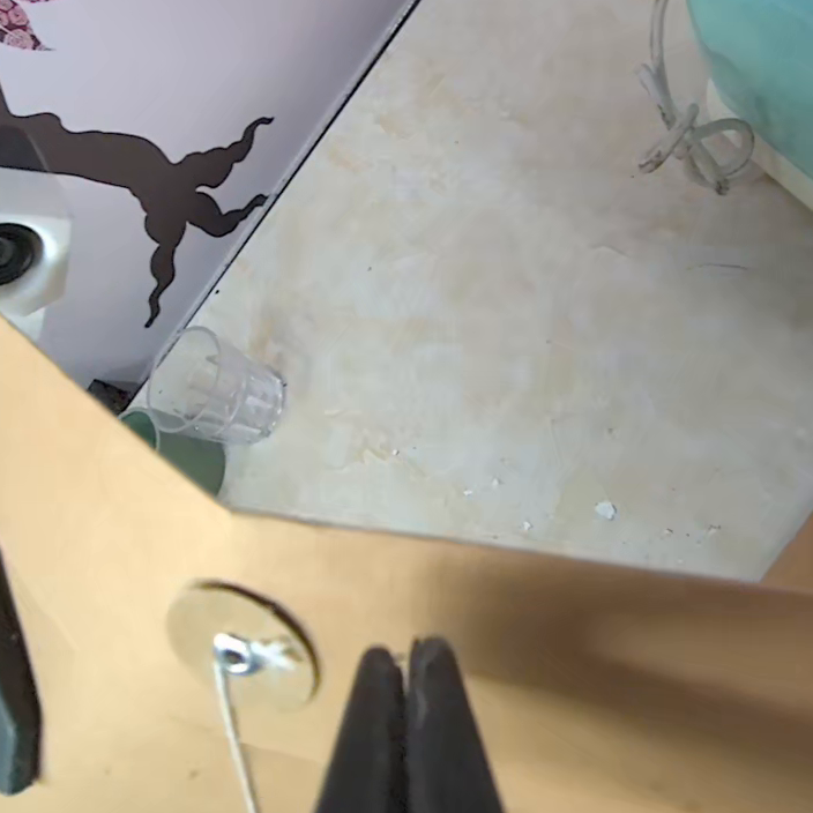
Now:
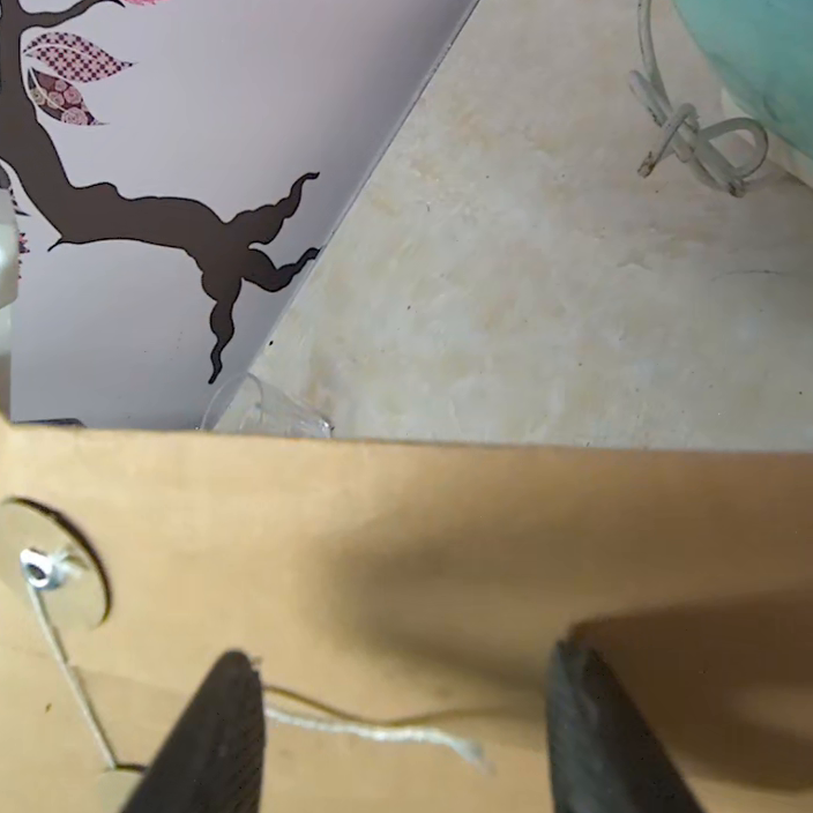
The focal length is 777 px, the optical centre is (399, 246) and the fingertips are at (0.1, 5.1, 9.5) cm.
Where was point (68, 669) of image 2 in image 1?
[237, 744]
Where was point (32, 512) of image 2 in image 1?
[242, 600]
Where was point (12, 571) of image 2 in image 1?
[197, 651]
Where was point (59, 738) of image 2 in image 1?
[198, 802]
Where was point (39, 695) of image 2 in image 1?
[185, 762]
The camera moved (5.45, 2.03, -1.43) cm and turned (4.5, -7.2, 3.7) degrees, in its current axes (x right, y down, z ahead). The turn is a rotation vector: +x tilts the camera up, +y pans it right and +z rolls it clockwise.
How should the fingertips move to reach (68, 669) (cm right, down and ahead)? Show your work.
Same point in image 1: (237, 744)
Lens distortion: small
With the camera's turn undone = (237, 744) rotated by (-4.5, 7.2, -3.7) degrees = (366, 833)
Shift in x = 366 − 68 = 298 px
Pixels from centre = 366 − 399 = -33 px
Depth = (focal length × move right − pixels from centre × move ahead) / shift = (777 × 5.45 − (-33) × (-1.43)) / 298 = (4234.65 − 47.19) / 298 = 4187.46 / 298 = 14.1 cm
Right of the camera ≈ -6.0 cm
Down from the camera ≈ 7.2 cm
From the fingertips = (right, down, depth) − fingertips = (-6.0, 7.2, 14.1) − (0.1, 5.1, 9.5) = (-6.1, 2.1, 4.6) cm
Is that point where the fingertips would close? no
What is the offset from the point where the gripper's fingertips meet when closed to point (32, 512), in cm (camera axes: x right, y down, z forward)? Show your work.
Same point in image 1: (242, 600)
Lens distortion: small
With the camera's turn undone = (242, 600) rotated by (-4.5, 7.2, -3.7) degrees = (363, 677)
Shift in x = 363 − 32 = 331 px
Pixels from centre = 363 − 399 = -36 px
Depth = (focal length × move right − pixels from centre × move ahead) / shift = (777 × 5.45 − (-36) × (-1.43)) / 331 = (4234.65 − 51.48) / 331 = 4183.17 / 331 = 12.6 cm
Right of the camera ≈ -5.9 cm
Down from the camera ≈ 4.0 cm
From the fingertips = (right, down, depth) − fingertips = (-5.9, 4.0, 12.6) − (0.1, 5.1, 9.5) = (-6.0, -1.1, 3.1) cm
Is that point where the fingertips would close? no
